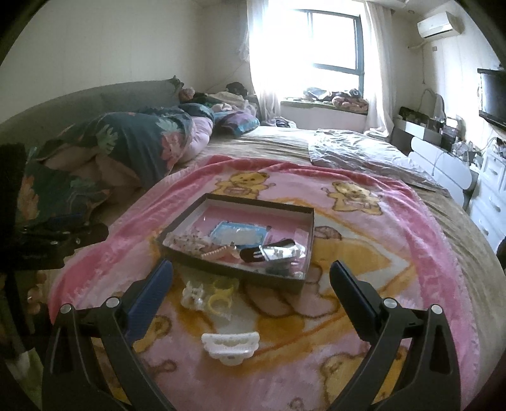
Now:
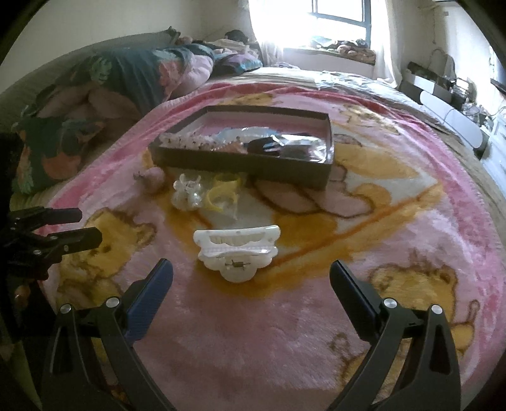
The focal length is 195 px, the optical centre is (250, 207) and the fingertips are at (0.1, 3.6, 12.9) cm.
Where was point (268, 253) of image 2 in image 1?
[250, 352]
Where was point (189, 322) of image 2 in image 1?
[199, 388]
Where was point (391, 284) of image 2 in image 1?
[340, 367]
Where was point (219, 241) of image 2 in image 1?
[218, 342]
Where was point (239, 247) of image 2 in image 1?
[232, 348]
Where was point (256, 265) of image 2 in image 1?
[243, 357]
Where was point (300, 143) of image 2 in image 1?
[282, 255]
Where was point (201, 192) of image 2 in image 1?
[204, 297]
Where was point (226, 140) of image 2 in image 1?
[222, 242]
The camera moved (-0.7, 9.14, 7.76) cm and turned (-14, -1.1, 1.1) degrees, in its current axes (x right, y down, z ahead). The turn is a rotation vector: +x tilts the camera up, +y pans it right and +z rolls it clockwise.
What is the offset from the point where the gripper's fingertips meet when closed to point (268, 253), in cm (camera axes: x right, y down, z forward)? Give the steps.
Match in image 1: (250, 352)
Lens distortion: too large to triangulate
Depth by eye ≈ 15.3 cm
Right of the camera = (x - centre x) × depth / focal length = (268 - 250) × 15.3 / 195 = 1.4 cm
Down from the camera = (y - centre y) × depth / focal length = (253 - 207) × 15.3 / 195 = 3.6 cm
From the fingertips = (right, down, depth) - fingertips = (1.4, 3.6, 15.3) - (0.1, 3.6, 12.9) = (1.3, 0.0, 2.4) cm
If I closed now, would that point be between the fingertips? no
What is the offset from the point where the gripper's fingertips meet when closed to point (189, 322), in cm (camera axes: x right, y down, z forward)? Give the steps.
Match in image 1: (199, 388)
Lens distortion: too large to triangulate
Depth by eye ≈ 13.3 cm
Right of the camera ≈ -5.0 cm
Down from the camera ≈ 9.4 cm
From the fingertips = (right, down, depth) - fingertips = (-5.0, 9.4, 13.3) - (0.1, 3.6, 12.9) = (-5.1, 5.8, 0.4) cm
If I closed now, would that point be between the fingertips? no
